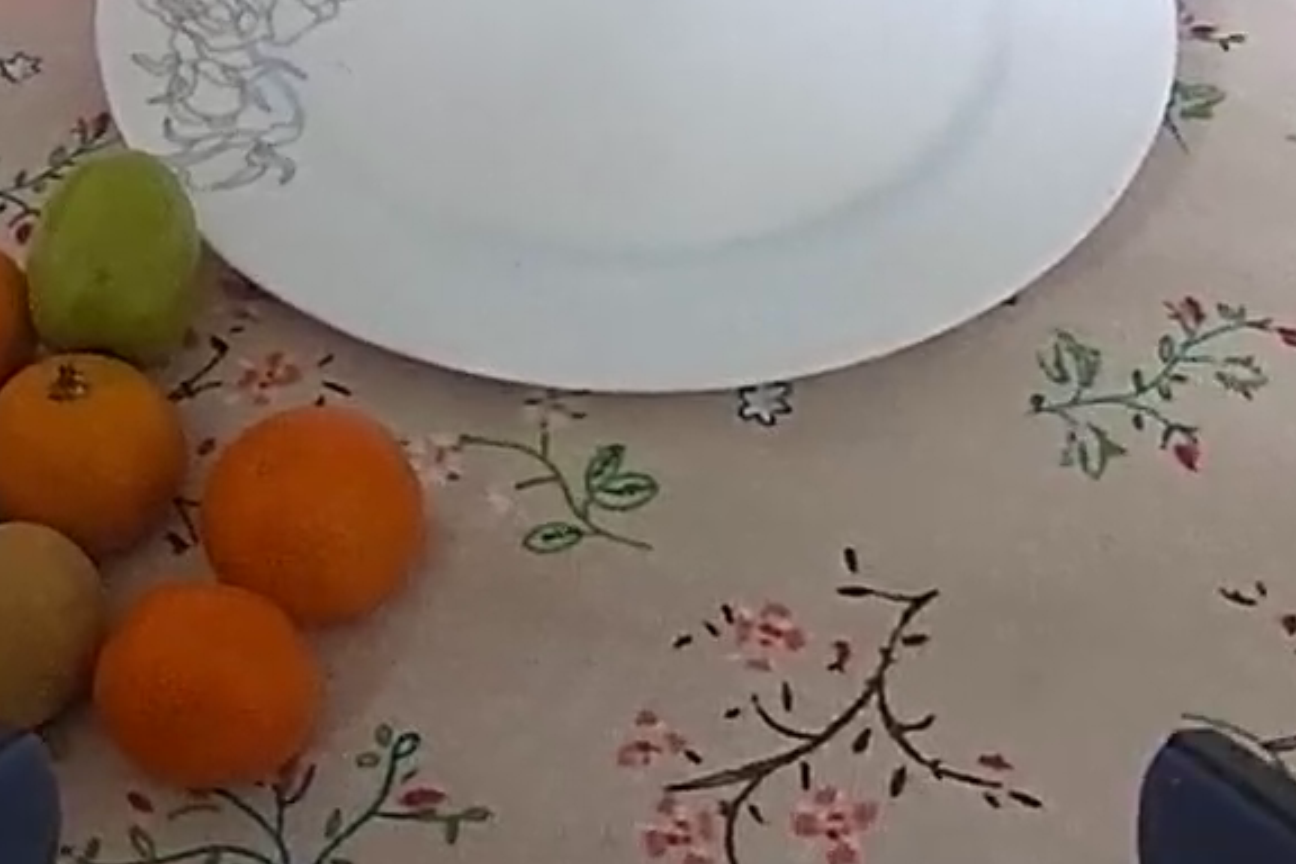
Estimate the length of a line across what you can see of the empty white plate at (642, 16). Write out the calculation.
True span ≈ 20.3 cm
Edges: (95, 24), (1175, 24)
Apparent span = 1175 - 95 = 1080 px
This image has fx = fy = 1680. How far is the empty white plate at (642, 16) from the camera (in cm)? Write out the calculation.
Depth = focal length * true span / apparent span = 1680 * 20.3 / 1080 = 31.6 cm
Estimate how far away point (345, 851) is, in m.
0.22
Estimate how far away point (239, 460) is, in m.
0.23
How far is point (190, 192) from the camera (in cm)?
27.7
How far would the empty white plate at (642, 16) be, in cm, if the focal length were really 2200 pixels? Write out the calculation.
Depth = focal length * true span / apparent span = 2200 * 20.3 / 1080 = 41.4 cm
